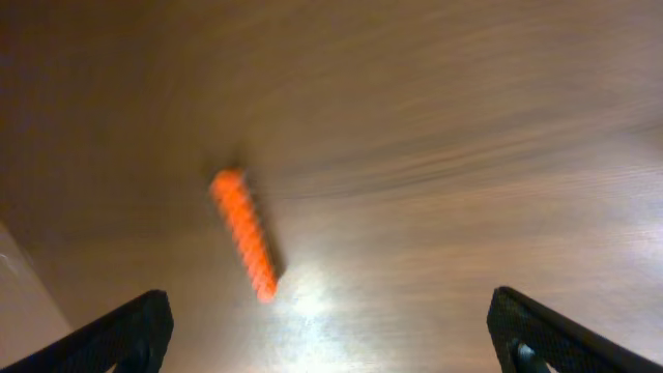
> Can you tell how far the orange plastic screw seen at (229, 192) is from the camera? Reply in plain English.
Close to 28.0 centimetres.
